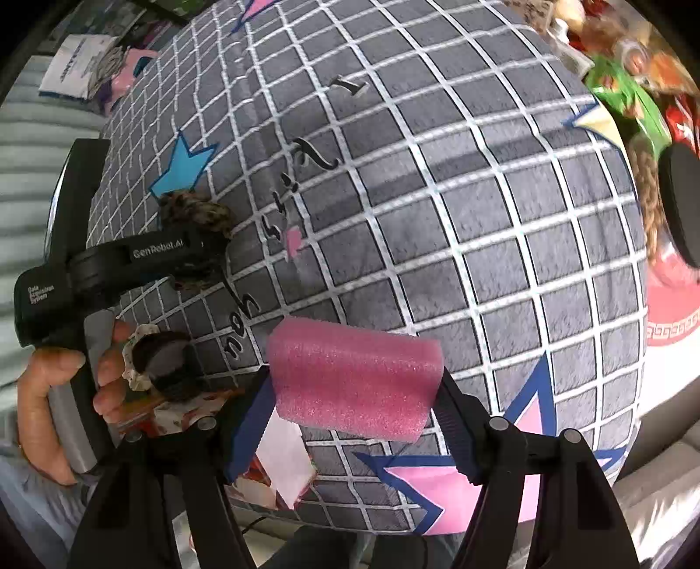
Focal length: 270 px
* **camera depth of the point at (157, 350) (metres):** 0.196
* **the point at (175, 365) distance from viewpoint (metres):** 0.211
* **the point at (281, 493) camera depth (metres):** 0.159
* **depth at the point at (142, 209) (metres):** 0.252
